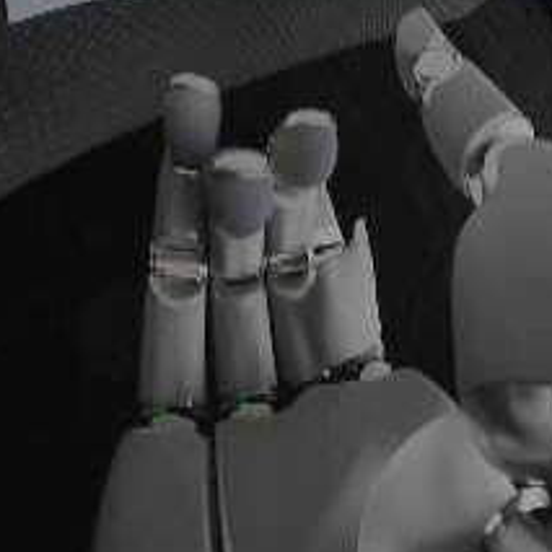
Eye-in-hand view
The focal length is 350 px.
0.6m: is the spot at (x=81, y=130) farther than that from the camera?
No
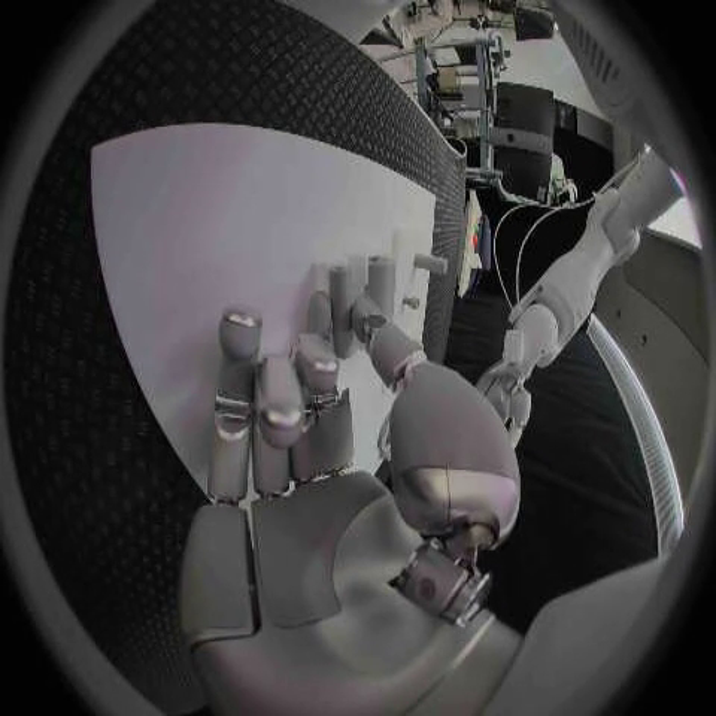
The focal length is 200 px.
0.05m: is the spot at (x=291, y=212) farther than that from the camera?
Yes
